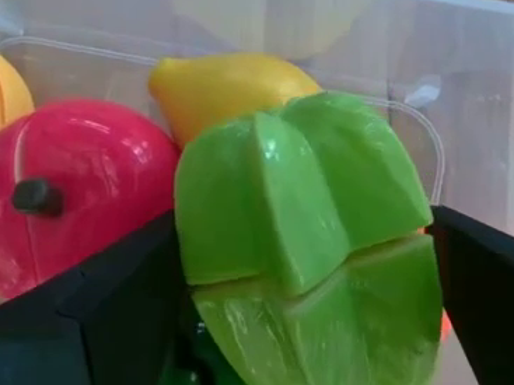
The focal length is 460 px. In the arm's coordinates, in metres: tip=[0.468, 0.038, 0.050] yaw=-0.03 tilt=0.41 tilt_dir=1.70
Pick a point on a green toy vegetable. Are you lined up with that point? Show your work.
Green toy vegetable: pixel (303, 231)
Where the gripper would land: (309, 226)
Error right in the image ≈ -0.002 m
Error up in the image ≈ 0.003 m
Image right, in the arm's axes = (cos(yaw), sin(yaw)) = (cos(-0.03), sin(-0.03)) = (1.000, -0.030)
Image up, in the arm's axes = (-sin(yaw), cos(yaw)) = (0.030, 1.000)
Move = error right × image right + error up × image up = -0.002 × (1.000, -0.030) + 0.003 × (0.030, 1.000) = (-0.002, 0.003) m
Goal = tip + move = (0.468, 0.038) + (-0.002, 0.003) = (0.466, 0.041) m
Distance to move = √((-0.002)² + 0.003²) = 0.004 m
Lined up (within 0.02 m)? 0.004 < 0.02, so yes
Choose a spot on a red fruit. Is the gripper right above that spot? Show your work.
Red fruit: pixel (58, 195)
Where the gripper would land: (309, 226)
Error right in the image ≈ -0.058 m
Error up in the image ≈ 0.008 m
Image right, in the arm's axes = (cos(yaw), sin(yaw)) = (cos(-0.03), sin(-0.03)) = (1.000, -0.030)
Image up, in the arm's axes = (-sin(yaw), cos(yaw)) = (0.030, 1.000)
Move = error right × image right + error up × image up = -0.058 × (1.000, -0.030) + 0.008 × (0.030, 1.000) = (-0.058, 0.010) m
Goal = tip + move = (0.468, 0.038) + (-0.058, 0.010) = (0.410, 0.048) m
Distance to move = √((-0.058)² + 0.010²) = 0.059 m
Lined up (within 0.02 m)? 0.059 ≥ 0.02, so no
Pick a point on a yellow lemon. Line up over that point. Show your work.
Yellow lemon: pixel (226, 84)
Where the gripper would land: (309, 226)
Error right in the image ≈ -0.021 m
Error up in the image ≈ 0.035 m
Image right, in the arm's axes = (cos(yaw), sin(yaw)) = (cos(-0.03), sin(-0.03)) = (1.000, -0.030)
Image up, in the arm's axes = (-sin(yaw), cos(yaw)) = (0.030, 1.000)
Move = error right × image right + error up × image up = -0.021 × (1.000, -0.030) + 0.035 × (0.030, 1.000) = (-0.020, 0.036) m
Goal = tip + move = (0.468, 0.038) + (-0.020, 0.036) = (0.448, 0.074) m
Distance to move = √((-0.020)² + 0.036²) = 0.041 m
Lined up already (within 0.02 m)? 0.041 ≥ 0.02, so no
